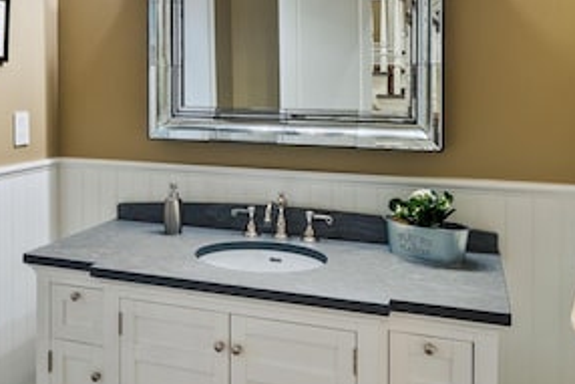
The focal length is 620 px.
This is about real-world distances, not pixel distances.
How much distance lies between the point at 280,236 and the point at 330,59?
0.62m

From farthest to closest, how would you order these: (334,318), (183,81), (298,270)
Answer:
(183,81)
(298,270)
(334,318)

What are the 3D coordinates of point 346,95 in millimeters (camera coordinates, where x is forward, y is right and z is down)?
(2089, 195, -331)

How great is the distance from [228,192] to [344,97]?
1.80ft

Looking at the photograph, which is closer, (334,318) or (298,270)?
(334,318)

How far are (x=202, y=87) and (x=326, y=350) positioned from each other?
1.07m

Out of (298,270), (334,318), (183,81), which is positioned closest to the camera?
(334,318)

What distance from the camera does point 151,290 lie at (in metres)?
1.74

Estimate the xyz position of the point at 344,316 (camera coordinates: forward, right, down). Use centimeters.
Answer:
(160, 13, 30)

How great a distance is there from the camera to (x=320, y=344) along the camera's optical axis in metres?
1.63

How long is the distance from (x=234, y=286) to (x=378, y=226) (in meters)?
0.63

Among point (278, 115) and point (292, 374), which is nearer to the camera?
point (292, 374)

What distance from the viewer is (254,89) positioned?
7.19 ft

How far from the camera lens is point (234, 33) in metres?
2.19

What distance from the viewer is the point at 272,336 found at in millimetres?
1665

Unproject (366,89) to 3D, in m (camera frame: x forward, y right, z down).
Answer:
(2.06, 0.26, -0.35)

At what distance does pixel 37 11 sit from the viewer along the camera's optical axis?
2.20 meters

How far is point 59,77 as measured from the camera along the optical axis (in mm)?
2374

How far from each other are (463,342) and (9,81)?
5.47ft

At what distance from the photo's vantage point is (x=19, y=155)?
2.20m

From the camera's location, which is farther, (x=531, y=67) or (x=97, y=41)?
(x=97, y=41)

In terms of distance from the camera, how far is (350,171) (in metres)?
2.14

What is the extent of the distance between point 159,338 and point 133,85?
1.01 meters
